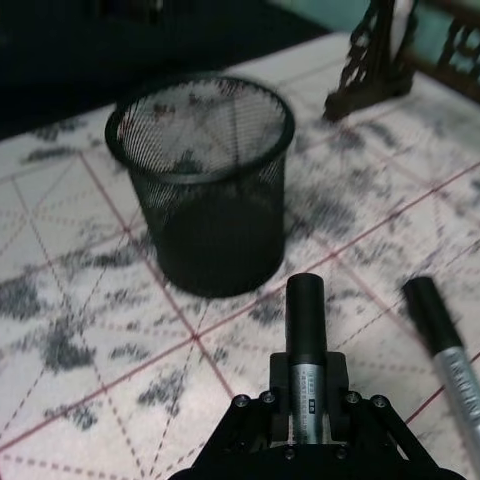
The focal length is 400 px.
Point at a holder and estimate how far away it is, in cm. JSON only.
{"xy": [205, 179], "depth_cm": 16.2}
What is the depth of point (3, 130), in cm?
33.6
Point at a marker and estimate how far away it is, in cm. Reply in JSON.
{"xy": [305, 319], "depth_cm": 16.7}
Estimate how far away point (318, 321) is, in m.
0.168
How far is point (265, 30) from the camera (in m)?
0.479
